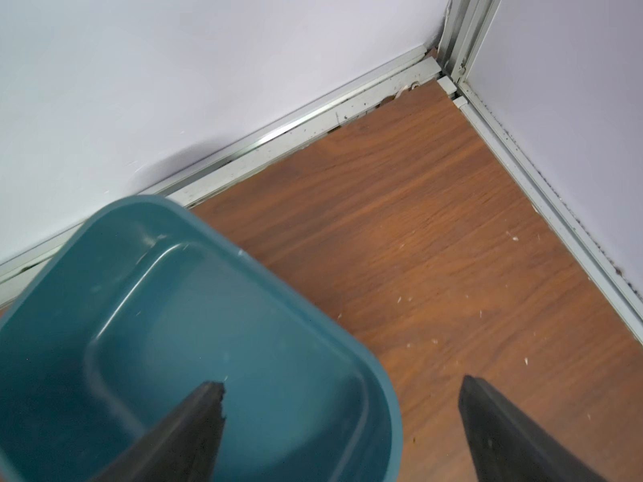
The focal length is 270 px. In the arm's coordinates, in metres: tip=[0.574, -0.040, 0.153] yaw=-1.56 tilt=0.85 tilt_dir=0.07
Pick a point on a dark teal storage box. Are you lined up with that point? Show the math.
Dark teal storage box: pixel (150, 312)
Where the gripper would land, going straight down: (342, 376)
Gap right in the image ≈ -0.156 m
Gap up in the image ≈ 0.044 m
Image right, in the arm's axes = (cos(yaw), sin(yaw)) = (cos(-1.56), sin(-1.56)) = (0.011, -1.000)
Image up, in the arm's axes = (-sin(yaw), cos(yaw)) = (1.000, 0.011)
Move = gap right · image right + gap up · image up = -0.156 · (0.011, -1.000) + 0.044 · (1.000, 0.011) = (0.042, 0.156) m
Target = tip + move = (0.574, -0.040) + (0.042, 0.156) = (0.616, 0.116) m
Length of the move = √(0.042² + 0.156²) = 0.162 m
Lined up (within 0.02 m)? 0.162 ≥ 0.02, so no
